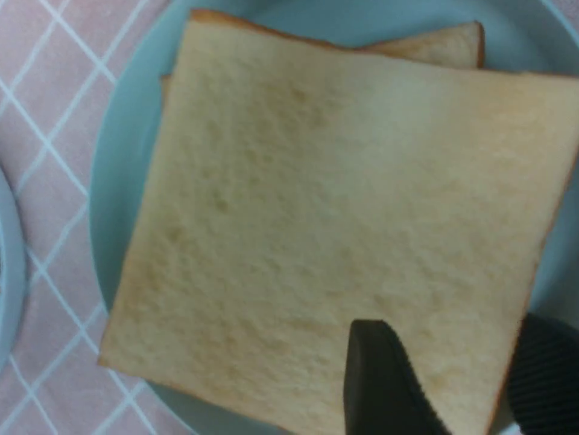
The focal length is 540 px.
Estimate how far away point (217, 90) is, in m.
0.180
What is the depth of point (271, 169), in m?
0.167
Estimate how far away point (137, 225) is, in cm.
18.3
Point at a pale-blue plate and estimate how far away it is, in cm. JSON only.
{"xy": [534, 43], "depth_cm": 16.5}
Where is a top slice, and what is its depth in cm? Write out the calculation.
Pixel: (360, 173)
Edges: (148, 176), (532, 279)
Apparent size = √((532 − 148)² + (279 − 176)²) = 398 px
Real size ≈ 11.8 cm
Distance from the camera = focal length × real size / apparent size = 540 × 11.8 / 398 = 16.0 cm
